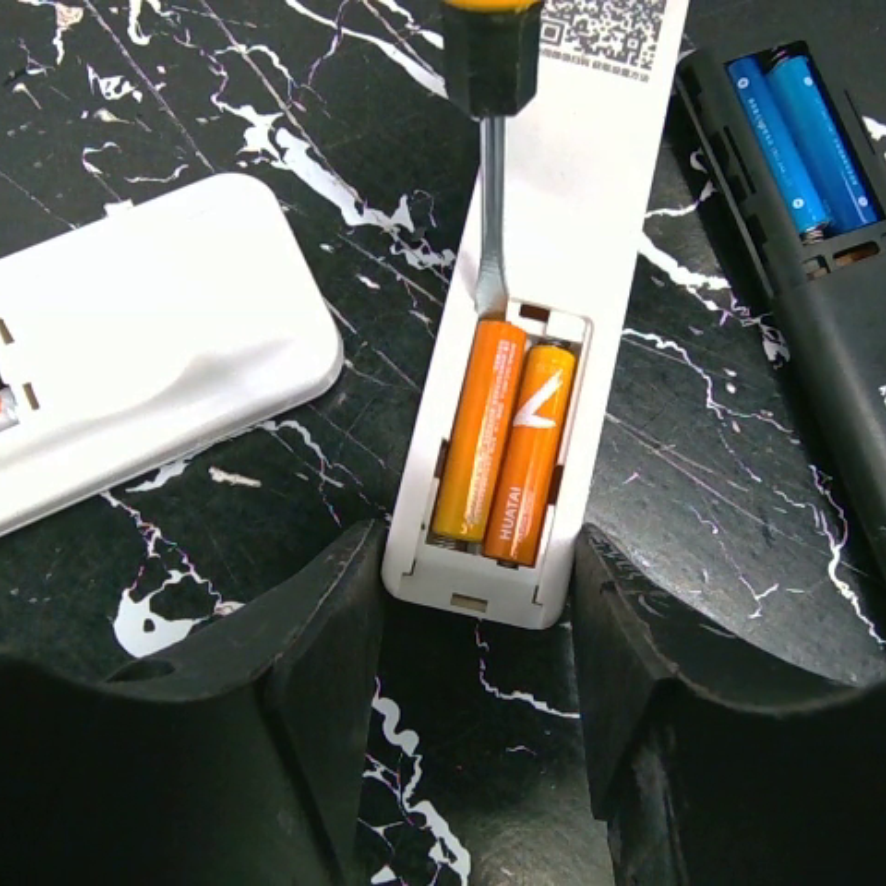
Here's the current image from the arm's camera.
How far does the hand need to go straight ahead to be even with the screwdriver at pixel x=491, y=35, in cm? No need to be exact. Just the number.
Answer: 2
